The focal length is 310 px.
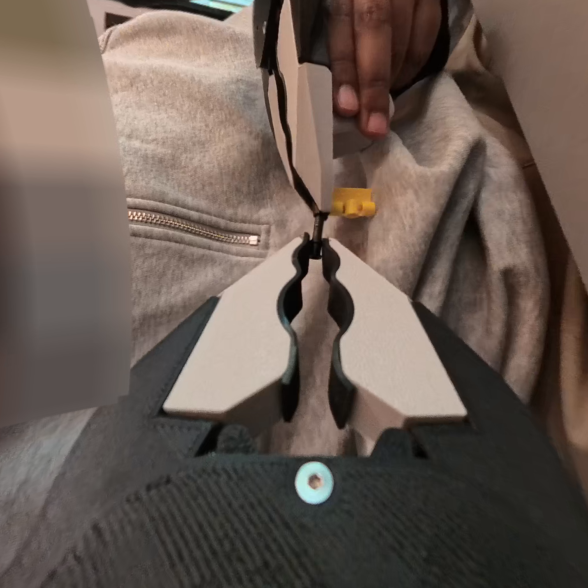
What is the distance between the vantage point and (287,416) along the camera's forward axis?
0.260 ft

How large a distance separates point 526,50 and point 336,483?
20.5 centimetres

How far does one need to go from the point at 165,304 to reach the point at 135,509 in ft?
0.498

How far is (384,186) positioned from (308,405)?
0.122m

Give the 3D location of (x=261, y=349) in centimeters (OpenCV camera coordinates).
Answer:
(-0.8, 1.3, 8.0)

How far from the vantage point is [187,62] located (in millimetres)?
241

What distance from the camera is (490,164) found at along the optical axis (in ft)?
0.485

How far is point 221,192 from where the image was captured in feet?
0.681

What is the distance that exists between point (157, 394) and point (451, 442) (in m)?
0.060

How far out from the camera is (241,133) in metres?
0.217

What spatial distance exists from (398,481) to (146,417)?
0.049 metres

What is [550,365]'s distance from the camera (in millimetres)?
147

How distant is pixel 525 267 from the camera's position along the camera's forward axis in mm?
139

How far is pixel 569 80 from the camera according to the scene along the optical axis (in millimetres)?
115

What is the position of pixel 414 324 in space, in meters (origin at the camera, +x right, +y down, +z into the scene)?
(0.033, 0.008, 0.084)

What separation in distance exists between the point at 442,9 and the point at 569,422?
0.224 metres

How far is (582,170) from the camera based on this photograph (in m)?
0.110

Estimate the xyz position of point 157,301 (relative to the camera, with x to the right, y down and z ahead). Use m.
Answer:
(-0.079, 0.003, 0.191)
